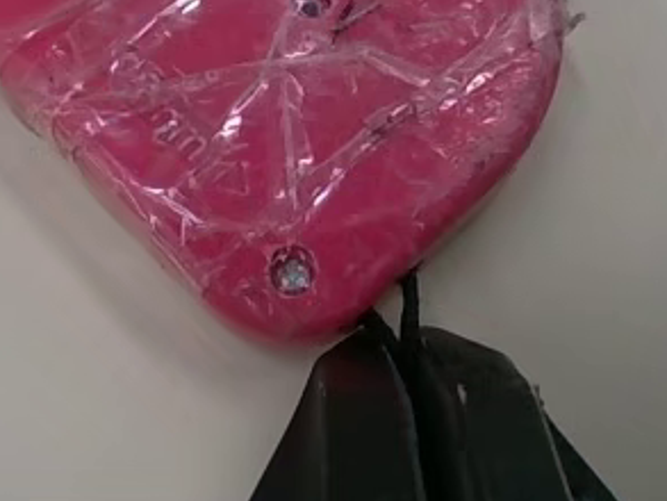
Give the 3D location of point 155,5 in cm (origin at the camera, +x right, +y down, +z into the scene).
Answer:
(-1.9, -2.6, 9.6)

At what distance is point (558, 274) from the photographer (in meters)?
0.10

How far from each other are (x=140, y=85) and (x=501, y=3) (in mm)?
40

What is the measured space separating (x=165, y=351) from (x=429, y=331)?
0.095ft

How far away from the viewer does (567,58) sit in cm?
11.3

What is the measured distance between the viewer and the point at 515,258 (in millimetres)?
105

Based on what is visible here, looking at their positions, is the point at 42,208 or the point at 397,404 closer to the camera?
the point at 397,404

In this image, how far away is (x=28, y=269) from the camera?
10.0cm

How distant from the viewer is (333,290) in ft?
0.29

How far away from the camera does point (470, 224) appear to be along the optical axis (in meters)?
0.11

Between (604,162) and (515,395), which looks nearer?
(515,395)

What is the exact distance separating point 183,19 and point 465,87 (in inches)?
1.21

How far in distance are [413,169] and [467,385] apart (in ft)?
0.08

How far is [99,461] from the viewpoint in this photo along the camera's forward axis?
94 mm

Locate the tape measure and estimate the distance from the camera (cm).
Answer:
(265,64), 9.4 cm

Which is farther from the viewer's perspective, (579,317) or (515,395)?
(579,317)

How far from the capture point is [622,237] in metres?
0.11

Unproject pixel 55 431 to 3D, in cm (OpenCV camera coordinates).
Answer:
(-3.0, 1.9, 9.5)
